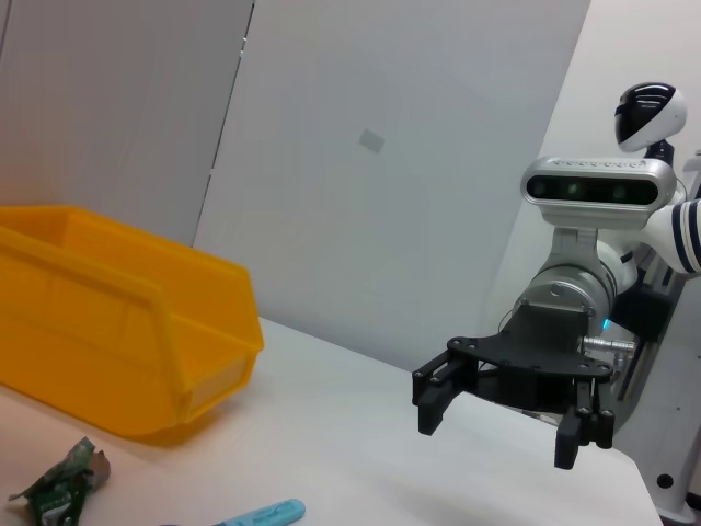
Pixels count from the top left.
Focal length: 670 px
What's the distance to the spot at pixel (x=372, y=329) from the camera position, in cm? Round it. 87 centimetres.
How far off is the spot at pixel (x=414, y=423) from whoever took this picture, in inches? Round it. 26 inches.
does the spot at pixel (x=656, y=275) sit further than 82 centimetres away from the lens Yep.
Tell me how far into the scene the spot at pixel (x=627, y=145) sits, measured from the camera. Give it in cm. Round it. 195 centimetres.
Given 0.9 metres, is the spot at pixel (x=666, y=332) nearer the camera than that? Nope.
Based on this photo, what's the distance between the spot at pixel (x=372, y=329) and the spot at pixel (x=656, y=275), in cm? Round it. 138 centimetres.
